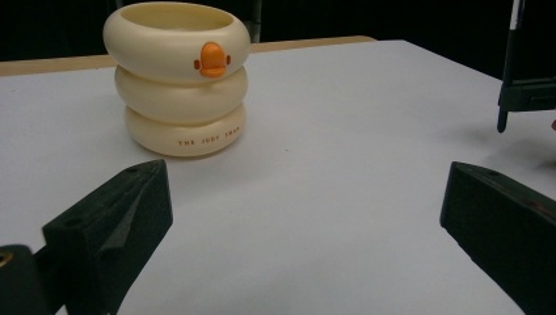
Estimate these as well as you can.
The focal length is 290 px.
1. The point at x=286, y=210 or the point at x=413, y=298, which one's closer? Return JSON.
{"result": "point at x=413, y=298"}
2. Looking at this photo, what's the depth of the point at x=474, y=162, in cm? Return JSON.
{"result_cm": 28.9}
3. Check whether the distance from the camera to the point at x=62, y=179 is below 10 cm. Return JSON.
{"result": false}
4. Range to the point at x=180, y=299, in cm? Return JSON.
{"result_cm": 14.9}
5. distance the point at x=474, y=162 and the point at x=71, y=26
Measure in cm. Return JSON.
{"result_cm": 160.5}
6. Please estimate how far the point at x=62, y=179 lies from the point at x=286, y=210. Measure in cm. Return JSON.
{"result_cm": 16.2}
